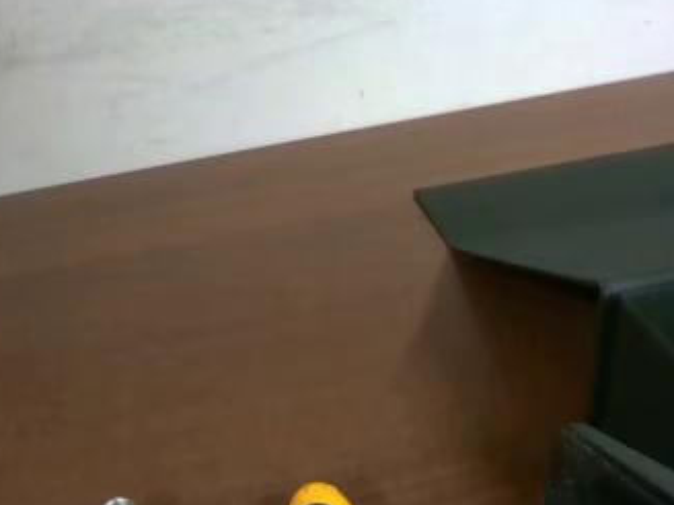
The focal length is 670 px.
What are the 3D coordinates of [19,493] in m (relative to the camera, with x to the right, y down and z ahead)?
(-0.150, 0.115, 0.301)

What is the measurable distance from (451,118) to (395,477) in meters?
0.415

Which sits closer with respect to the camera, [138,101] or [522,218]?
[522,218]

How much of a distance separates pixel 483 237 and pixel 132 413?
0.254 metres

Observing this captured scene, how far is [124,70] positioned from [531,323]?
1.289ft

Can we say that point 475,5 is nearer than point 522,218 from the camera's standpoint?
No

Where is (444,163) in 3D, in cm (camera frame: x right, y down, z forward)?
(8.5, -7.4, 56.2)

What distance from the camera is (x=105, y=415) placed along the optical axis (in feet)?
1.120

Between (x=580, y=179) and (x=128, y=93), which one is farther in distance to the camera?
(x=128, y=93)

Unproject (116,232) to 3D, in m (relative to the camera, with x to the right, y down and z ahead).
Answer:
(-0.174, -0.015, 0.508)

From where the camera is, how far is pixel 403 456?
312 mm

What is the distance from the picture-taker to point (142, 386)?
360 millimetres

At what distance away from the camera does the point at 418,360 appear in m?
0.366

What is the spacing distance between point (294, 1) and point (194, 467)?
40.7 cm

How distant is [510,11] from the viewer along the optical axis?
2.015 feet

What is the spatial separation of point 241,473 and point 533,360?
15.9 cm

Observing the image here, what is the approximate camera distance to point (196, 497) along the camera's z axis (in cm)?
29.7

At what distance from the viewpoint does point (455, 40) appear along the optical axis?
61.6 centimetres

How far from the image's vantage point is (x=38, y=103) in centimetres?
55.6

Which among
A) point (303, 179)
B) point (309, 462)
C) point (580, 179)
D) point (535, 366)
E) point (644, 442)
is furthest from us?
point (303, 179)

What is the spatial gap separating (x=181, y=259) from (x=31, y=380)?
0.454 feet

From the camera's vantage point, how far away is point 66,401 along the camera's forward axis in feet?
1.154

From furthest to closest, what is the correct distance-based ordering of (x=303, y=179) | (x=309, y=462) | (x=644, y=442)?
(x=303, y=179) → (x=309, y=462) → (x=644, y=442)
